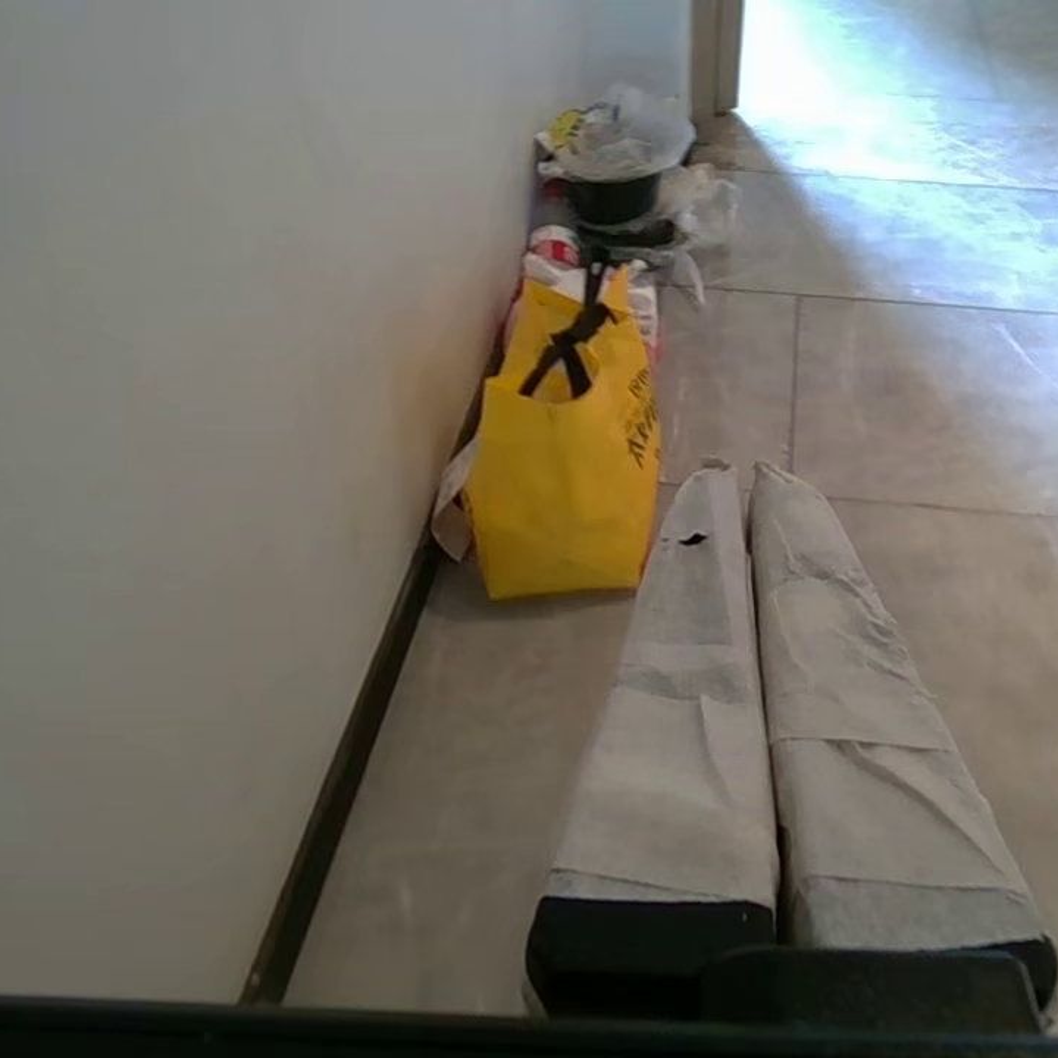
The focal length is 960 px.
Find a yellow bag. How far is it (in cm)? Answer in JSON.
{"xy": [563, 479], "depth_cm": 85.1}
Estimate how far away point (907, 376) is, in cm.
124.9
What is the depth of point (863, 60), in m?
2.002
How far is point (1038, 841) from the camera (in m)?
0.811
